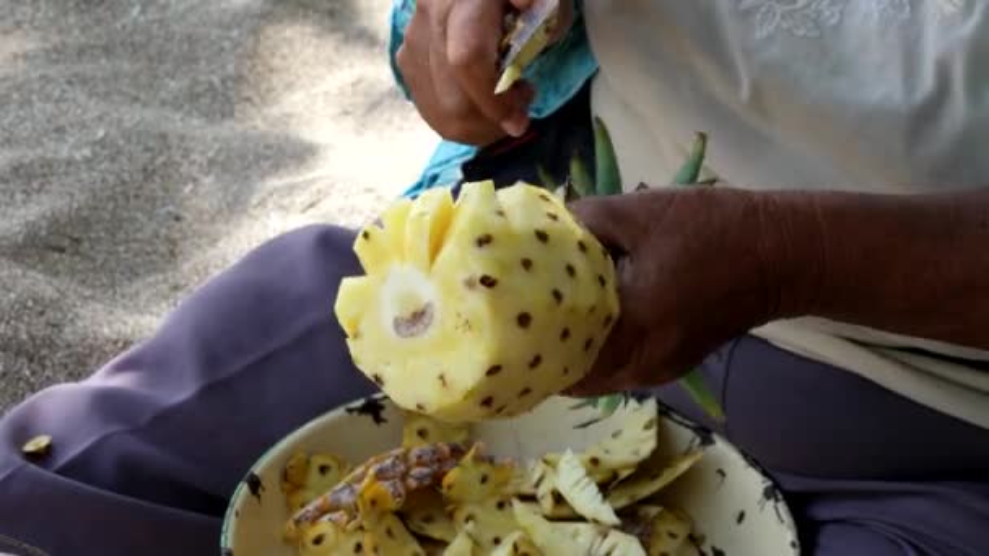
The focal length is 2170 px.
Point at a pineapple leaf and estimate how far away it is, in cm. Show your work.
Pixel: (605, 161)
Edge pixels: (596, 116), (610, 194)
Size in pixels = √((610 − 596)² + (194 − 116)²) = 79 px
Actual size ≈ 4.1 cm
Distance from the camera = focal length × actual size / size in pixels = 2170 × 4.1 / 79 = 112.6 cm
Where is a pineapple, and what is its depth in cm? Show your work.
Pixel: (479, 301)
Edge pixels: (339, 321), (615, 282)
Size in pixels = √((615 − 339)² + (321 − 282)²) = 279 px
Actual size ≈ 12.3 cm
Distance from the camera = focal length × actual size / size in pixels = 2170 × 12.3 / 279 = 95.7 cm
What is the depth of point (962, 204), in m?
1.093
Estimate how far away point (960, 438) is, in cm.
123.3
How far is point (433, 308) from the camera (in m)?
0.962
